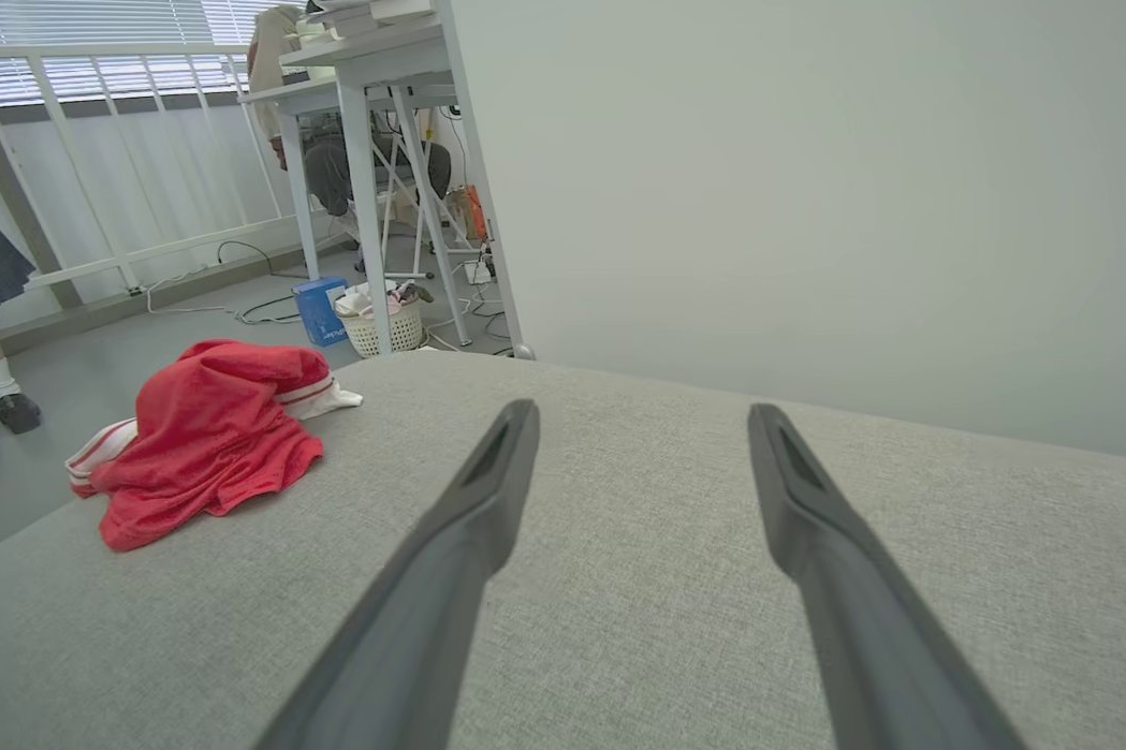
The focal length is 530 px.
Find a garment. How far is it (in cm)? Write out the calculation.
Location: (207, 440)
Endpoints: (159, 371), (254, 497)
Apparent size = sqrt((254 - 159)^2 + (497 - 371)^2) = 158 px
Real size ≈ 10.8 cm
Depth = focal length * real size / apparent size = 530 * 10.8 / 158 = 36.2 cm
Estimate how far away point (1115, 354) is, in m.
0.47
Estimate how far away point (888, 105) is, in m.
0.48
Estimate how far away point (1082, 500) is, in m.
0.30
